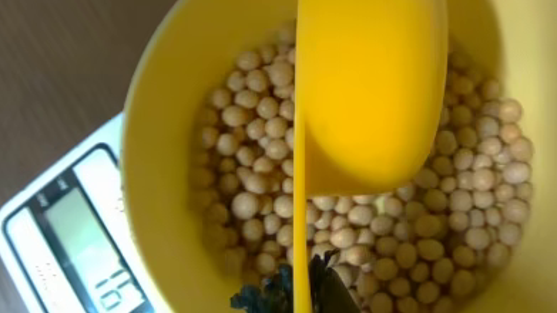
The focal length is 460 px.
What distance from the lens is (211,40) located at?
0.428 ft

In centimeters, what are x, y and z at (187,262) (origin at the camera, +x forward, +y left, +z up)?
(11.8, 2.3, -2.7)

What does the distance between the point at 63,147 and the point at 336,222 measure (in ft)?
0.434

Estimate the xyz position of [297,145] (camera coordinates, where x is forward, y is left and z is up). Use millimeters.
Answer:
(87, -4, 2)

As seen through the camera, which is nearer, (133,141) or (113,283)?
(133,141)

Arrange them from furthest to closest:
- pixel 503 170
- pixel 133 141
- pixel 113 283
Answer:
pixel 113 283 → pixel 503 170 → pixel 133 141

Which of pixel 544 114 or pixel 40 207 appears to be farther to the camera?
pixel 40 207

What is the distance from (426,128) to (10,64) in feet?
0.657

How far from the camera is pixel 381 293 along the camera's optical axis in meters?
0.130

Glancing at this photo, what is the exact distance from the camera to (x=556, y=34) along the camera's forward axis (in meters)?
0.112

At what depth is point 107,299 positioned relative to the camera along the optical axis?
0.170m

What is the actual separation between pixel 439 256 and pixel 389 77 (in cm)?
6.4

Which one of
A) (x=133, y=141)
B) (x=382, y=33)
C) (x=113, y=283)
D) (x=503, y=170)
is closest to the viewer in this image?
(x=382, y=33)

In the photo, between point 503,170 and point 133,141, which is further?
point 503,170

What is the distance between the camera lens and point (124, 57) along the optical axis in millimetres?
209

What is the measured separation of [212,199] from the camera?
5.31 inches

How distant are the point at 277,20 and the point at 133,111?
2.13 inches

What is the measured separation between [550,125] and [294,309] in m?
0.097

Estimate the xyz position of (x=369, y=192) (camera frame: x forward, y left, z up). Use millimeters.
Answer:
(99, -20, -8)

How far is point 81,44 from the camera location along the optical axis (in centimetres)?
21.3

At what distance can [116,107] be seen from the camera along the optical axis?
205mm

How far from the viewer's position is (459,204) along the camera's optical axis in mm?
132
